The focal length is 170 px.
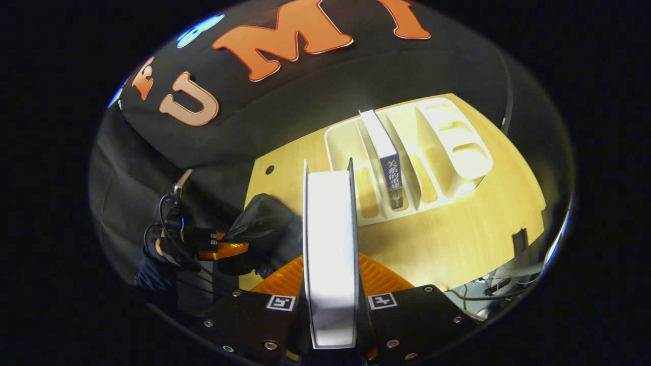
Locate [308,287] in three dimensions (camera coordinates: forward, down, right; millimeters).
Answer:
(86, 71, -12)

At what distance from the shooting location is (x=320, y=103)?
550 millimetres

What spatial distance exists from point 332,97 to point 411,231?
0.558 metres

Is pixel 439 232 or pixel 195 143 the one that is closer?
pixel 439 232

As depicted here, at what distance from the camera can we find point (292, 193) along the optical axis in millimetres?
595

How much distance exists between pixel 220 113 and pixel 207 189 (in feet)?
1.917

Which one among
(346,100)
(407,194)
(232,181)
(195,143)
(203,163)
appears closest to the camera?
(407,194)

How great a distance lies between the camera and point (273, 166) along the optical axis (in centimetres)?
75.2

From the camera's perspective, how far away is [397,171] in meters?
0.245

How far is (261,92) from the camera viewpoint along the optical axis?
0.451m

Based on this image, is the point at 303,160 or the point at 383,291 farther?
the point at 303,160

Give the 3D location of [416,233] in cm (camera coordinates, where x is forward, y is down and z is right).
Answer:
(33.4, 12.0, 21.0)

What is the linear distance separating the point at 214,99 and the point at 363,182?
2.128 ft

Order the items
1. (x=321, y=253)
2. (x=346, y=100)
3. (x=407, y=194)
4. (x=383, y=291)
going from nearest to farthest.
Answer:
(x=383, y=291) → (x=321, y=253) → (x=407, y=194) → (x=346, y=100)

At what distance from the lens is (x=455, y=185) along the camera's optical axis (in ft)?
0.864

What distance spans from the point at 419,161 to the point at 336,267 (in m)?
0.445

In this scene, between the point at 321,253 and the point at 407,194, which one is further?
the point at 407,194

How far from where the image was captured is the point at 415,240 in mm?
326

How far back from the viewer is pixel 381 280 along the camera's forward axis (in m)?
0.086

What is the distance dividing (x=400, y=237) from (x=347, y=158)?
0.964 ft

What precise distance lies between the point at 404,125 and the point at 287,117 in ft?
1.498

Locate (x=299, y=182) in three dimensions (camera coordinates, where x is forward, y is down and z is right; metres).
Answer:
(0.608, -0.026, -0.105)

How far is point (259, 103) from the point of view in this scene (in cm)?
50.3
